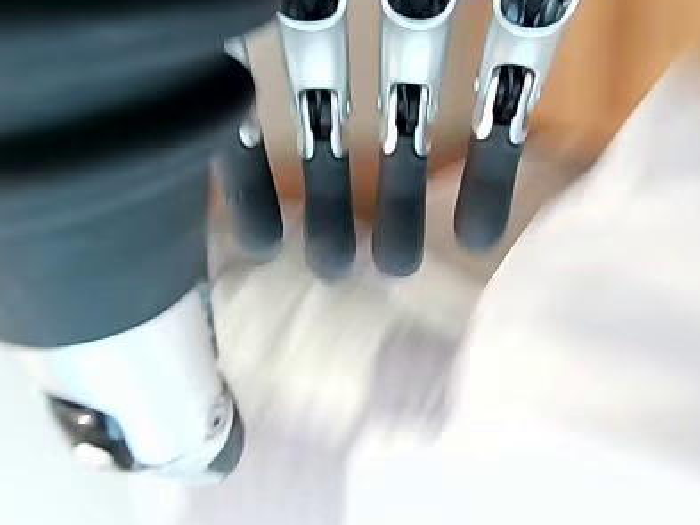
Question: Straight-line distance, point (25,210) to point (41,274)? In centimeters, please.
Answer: My estimate is 1.2 cm.

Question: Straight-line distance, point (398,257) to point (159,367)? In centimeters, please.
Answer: My estimate is 7.9 cm.

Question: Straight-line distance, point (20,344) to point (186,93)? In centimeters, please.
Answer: My estimate is 4.0 cm.

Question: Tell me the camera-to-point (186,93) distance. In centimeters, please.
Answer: Point (186,93) sits about 5.6 cm away.

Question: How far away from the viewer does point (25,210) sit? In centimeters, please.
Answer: It's about 5.3 cm away.

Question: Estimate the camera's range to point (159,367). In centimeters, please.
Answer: It's 8.1 cm away.

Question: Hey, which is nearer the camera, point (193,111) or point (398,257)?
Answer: Point (193,111) is closer.

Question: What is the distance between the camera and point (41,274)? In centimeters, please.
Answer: I'd say 6.2 cm.

